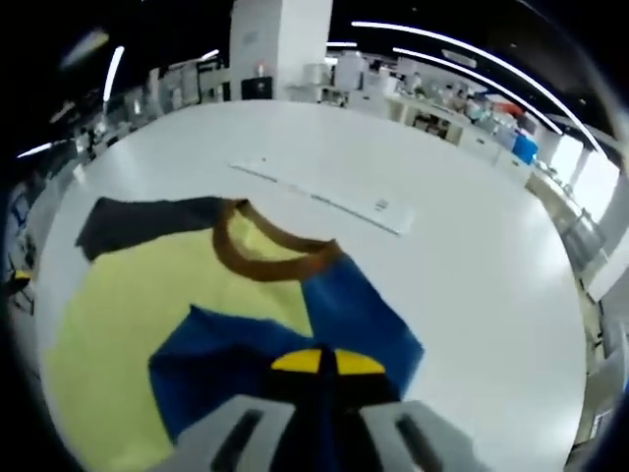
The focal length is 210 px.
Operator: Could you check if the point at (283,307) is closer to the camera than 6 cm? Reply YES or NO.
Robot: NO
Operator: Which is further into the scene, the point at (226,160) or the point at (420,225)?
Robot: The more distant is the point at (226,160).
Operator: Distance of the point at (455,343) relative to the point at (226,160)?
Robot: approx 40.7 cm
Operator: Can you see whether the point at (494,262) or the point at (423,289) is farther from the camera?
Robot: The point at (494,262) is farther.
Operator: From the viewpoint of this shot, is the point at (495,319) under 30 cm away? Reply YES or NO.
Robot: YES
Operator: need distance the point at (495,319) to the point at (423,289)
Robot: Approximately 9.6 cm.
